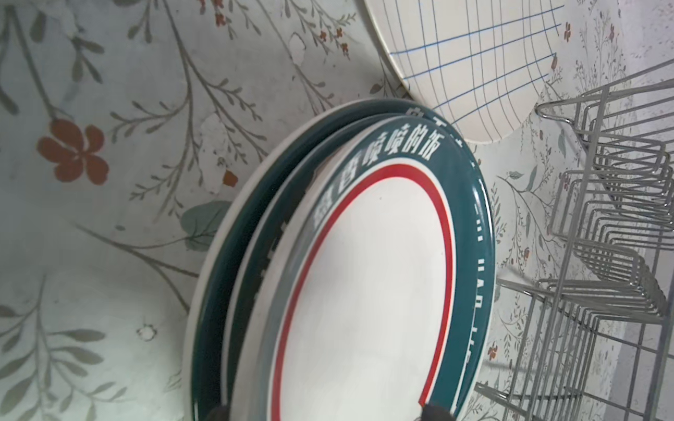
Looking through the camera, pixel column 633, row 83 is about 58.0 cm away.
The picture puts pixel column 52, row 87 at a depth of 10.2 cm.
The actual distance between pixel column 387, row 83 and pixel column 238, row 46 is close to 8.5 cm.
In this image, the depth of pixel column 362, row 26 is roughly 17.8 cm.
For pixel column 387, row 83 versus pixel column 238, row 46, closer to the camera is pixel column 238, row 46.
